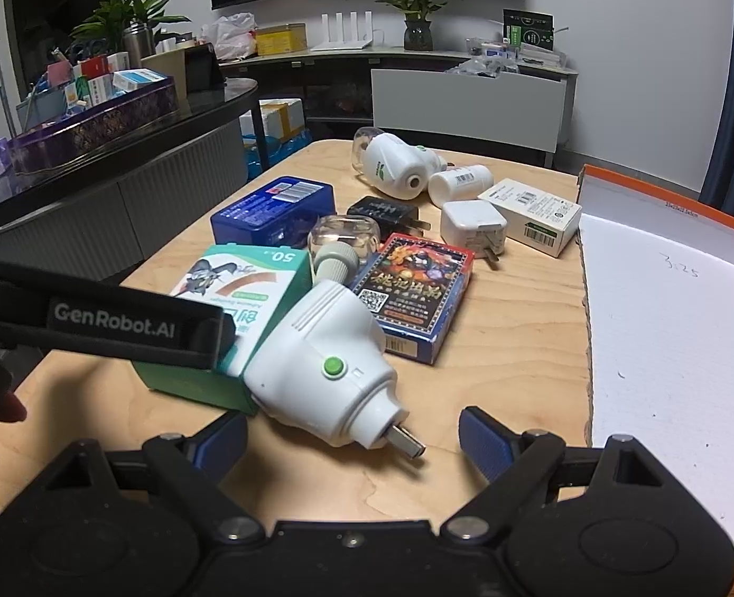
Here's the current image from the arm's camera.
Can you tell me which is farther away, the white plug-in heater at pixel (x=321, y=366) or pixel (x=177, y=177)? The farther one is pixel (x=177, y=177).
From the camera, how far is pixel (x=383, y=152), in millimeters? Somewhere near 330 millimeters.
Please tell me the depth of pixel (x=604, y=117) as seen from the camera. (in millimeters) It's about 1209 millimeters away.
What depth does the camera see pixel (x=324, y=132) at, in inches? Its depth is about 59.0 inches.
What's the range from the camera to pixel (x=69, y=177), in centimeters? Roughly 37.4 centimeters from the viewpoint.
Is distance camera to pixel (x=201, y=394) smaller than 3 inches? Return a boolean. False
